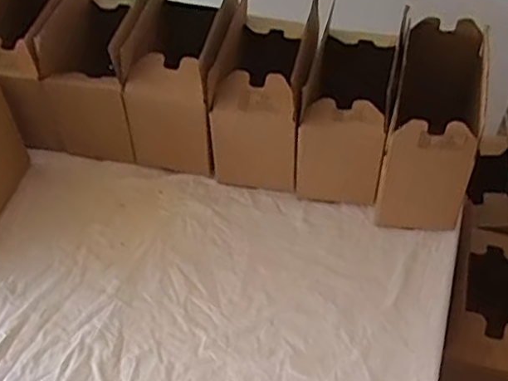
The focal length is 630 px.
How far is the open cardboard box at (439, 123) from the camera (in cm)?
81.8
